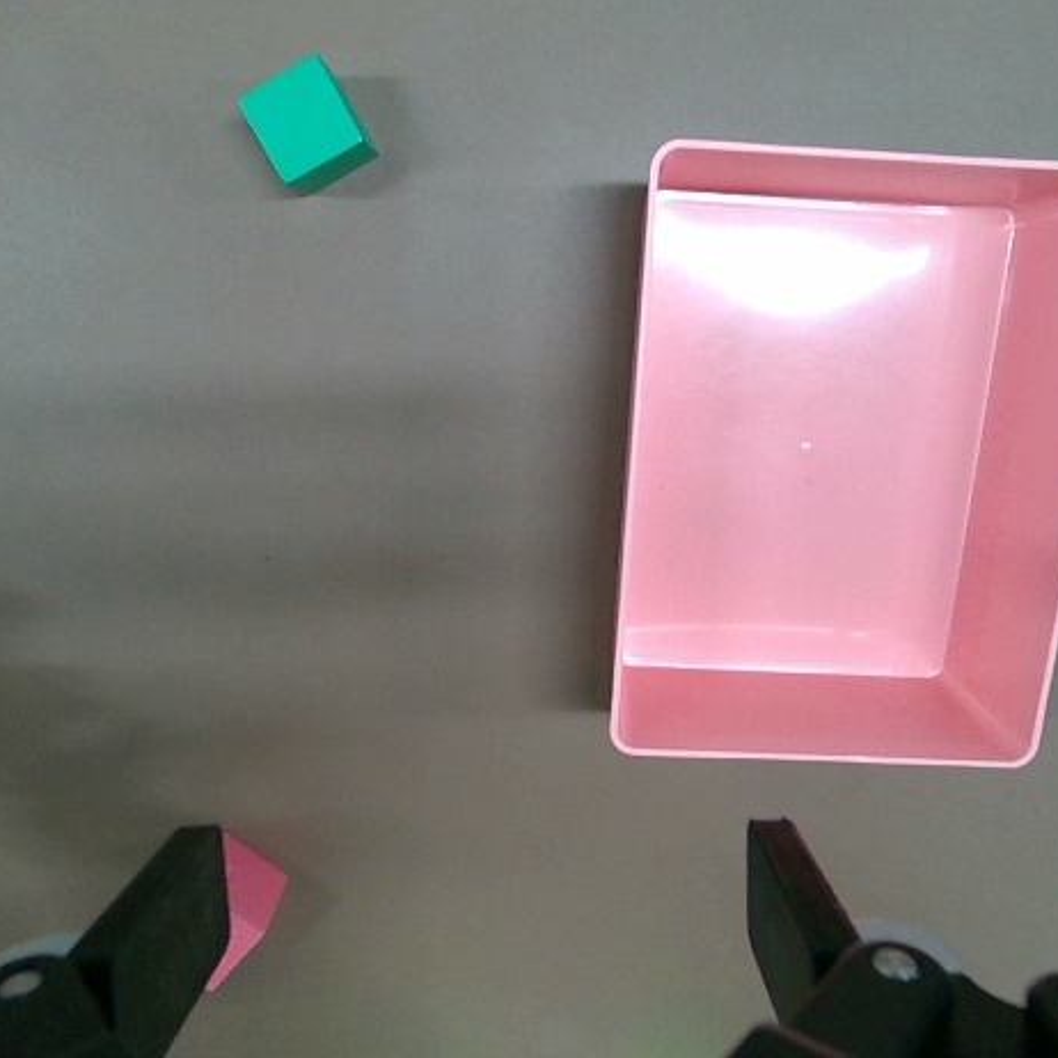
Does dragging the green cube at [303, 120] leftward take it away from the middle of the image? yes
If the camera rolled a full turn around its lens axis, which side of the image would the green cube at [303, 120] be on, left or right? left
